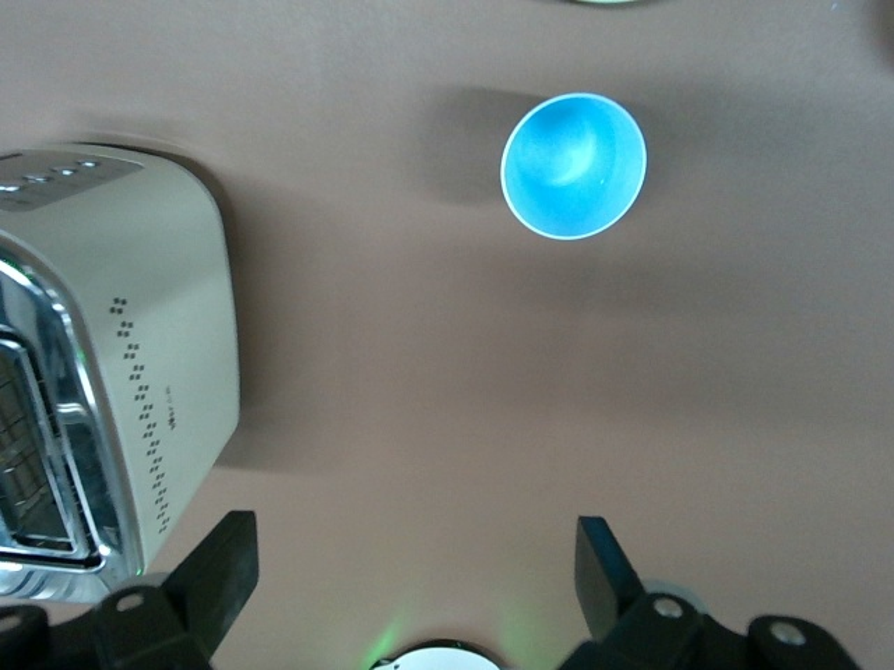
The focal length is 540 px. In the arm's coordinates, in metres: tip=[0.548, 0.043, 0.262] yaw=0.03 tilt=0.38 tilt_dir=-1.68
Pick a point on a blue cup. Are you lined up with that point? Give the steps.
Blue cup: pixel (573, 170)
Spot straight below the gripper: (455, 263)
Gap right in the picture ≈ 0.081 m
Gap up in the picture ≈ 0.067 m
Picture right, in the arm's axes = (cos(yaw), sin(yaw)) = (cos(0.03), sin(0.03)) = (1.000, 0.030)
Picture up, in the arm's axes = (-sin(yaw), cos(yaw)) = (-0.030, 1.000)
Move = gap right × picture right + gap up × picture up = 0.081 × (1.000, 0.030) + 0.067 × (-0.030, 1.000) = (0.079, 0.069) m
New position = tip + move = (0.548, 0.043) + (0.079, 0.069) = (0.627, 0.112) m
Distance to move = √(0.079² + 0.069²) = 0.105 m
Lined up (within 0.02 m)? 0.105 ≥ 0.02, so no
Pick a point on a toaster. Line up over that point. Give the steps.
Toaster: pixel (119, 362)
Spot straight below the gripper: (455, 263)
Gap right in the picture ≈ -0.165 m
Gap up in the picture ≈ 0.001 m
Picture right, in the arm's axes = (cos(yaw), sin(yaw)) = (cos(0.03), sin(0.03)) = (1.000, 0.030)
Picture up, in the arm's axes = (-sin(yaw), cos(yaw)) = (-0.030, 1.000)
Move = gap right × picture right + gap up × picture up = -0.165 × (1.000, 0.030) + 0.001 × (-0.030, 1.000) = (-0.165, -0.004) m
New position = tip + move = (0.548, 0.043) + (-0.165, -0.004) = (0.383, 0.039) m
Distance to move = √((-0.165)² + (-0.004)²) = 0.165 m
Lined up before moving (within 0.02 m)? 0.165 ≥ 0.02, so no
